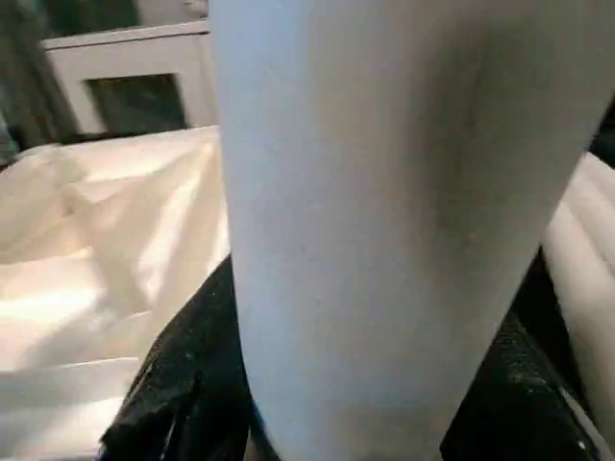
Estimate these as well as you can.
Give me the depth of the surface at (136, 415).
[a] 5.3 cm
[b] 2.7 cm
[a] 5.3 cm
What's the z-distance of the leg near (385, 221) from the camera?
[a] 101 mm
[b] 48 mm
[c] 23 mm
[b] 48 mm
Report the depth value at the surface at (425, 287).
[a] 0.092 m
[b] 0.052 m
[b] 0.052 m
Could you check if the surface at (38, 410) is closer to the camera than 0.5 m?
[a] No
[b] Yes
[b] Yes
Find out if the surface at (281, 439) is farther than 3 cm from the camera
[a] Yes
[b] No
[a] Yes
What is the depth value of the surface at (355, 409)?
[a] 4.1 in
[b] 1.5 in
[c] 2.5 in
[c] 2.5 in
